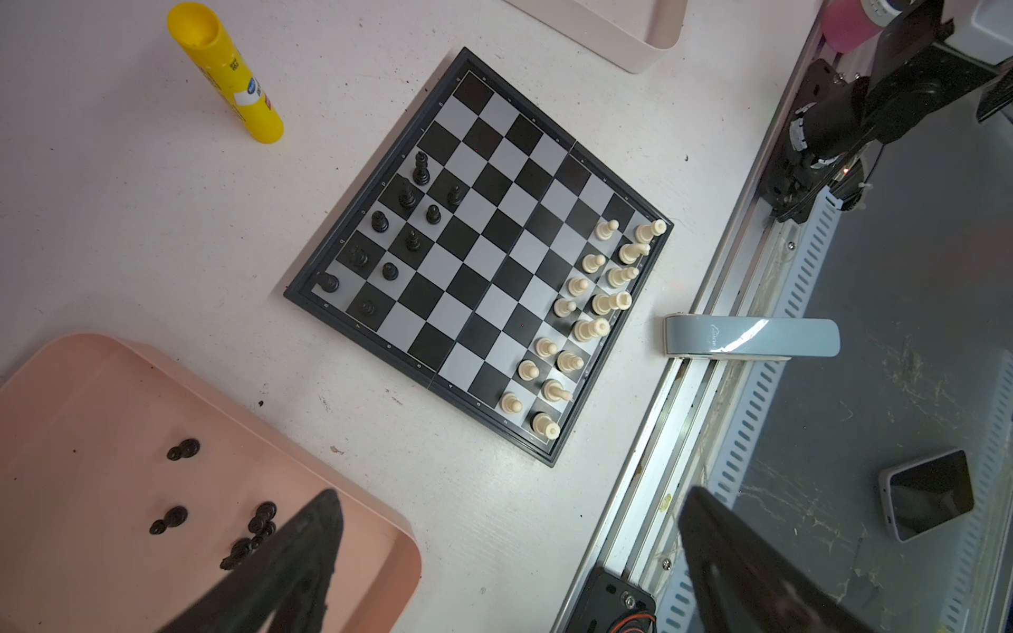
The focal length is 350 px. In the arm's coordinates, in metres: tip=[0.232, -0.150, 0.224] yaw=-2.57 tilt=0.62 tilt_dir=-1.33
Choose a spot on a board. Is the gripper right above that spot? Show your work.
Board: at (451, 322)
Where the gripper would land: (448, 405)
Error right in the image ~ 0.000 m
Error up in the image ~ 0.065 m
Image right, in the arm's axes = (cos(yaw), sin(yaw)) = (cos(-2.57), sin(-2.57)) = (-0.841, -0.541)
Image up, in the arm's axes = (-sin(yaw), cos(yaw)) = (0.541, -0.841)
Move = error right * image right + error up * image up = 0.000 * (-0.841, -0.541) + 0.065 * (0.541, -0.841) = (0.035, -0.055) m
Goal = tip + move = (0.232, -0.150) + (0.035, -0.055) = (0.267, -0.205) m
Length of the move = sqrt(0.035**2 + (-0.055)**2) = 0.065 m
Lined up (within 0.02 m)? 0.065 >= 0.02, so no
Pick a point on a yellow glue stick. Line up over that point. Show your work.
Yellow glue stick: at (198, 31)
Where the gripper would land: (448, 405)
Error right in the image ~ -0.148 m
Error up in the image ~ 0.208 m
Image right, in the arm's axes = (cos(yaw), sin(yaw)) = (cos(-2.57), sin(-2.57)) = (-0.841, -0.541)
Image up, in the arm's axes = (-sin(yaw), cos(yaw)) = (0.541, -0.841)
Move = error right * image right + error up * image up = -0.148 * (-0.841, -0.541) + 0.208 * (0.541, -0.841) = (0.237, -0.095) m
Goal = tip + move = (0.232, -0.150) + (0.237, -0.095) = (0.469, -0.245) m
Length of the move = sqrt(0.237**2 + (-0.095)**2) = 0.255 m
Lined up to begin with (within 0.02 m)? 0.255 >= 0.02, so no
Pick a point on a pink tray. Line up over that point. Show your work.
Pink tray: at (100, 403)
Where the gripper would land: (448, 405)
Error right in the image ~ -0.236 m
Error up in the image ~ 0.009 m
Image right, in the arm's axes = (cos(yaw), sin(yaw)) = (cos(-2.57), sin(-2.57)) = (-0.841, -0.541)
Image up, in the arm's axes = (-sin(yaw), cos(yaw)) = (0.541, -0.841)
Move = error right * image right + error up * image up = -0.236 * (-0.841, -0.541) + 0.009 * (0.541, -0.841) = (0.203, 0.120) m
Goal = tip + move = (0.232, -0.150) + (0.203, 0.120) = (0.435, -0.030) m
Length of the move = sqrt(0.203**2 + 0.120**2) = 0.236 m
Lined up to begin with (within 0.02 m)? 0.236 >= 0.02, so no
